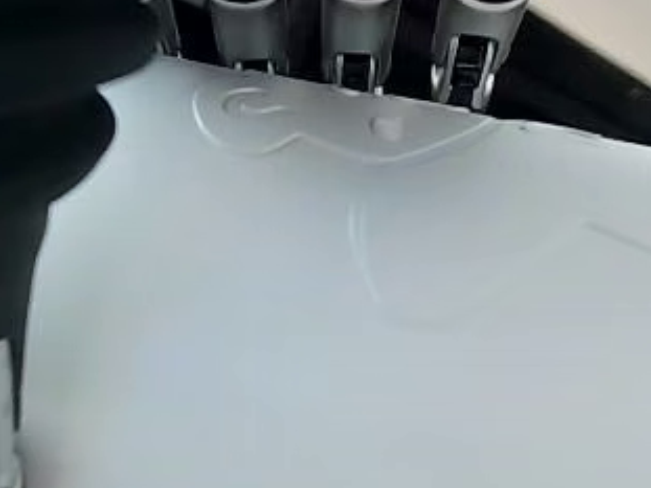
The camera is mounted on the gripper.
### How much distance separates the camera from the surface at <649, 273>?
11.7 cm

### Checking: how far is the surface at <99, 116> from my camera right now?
6.9 cm

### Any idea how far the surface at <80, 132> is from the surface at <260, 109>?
5.5 cm

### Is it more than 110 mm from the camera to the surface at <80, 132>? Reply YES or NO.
NO

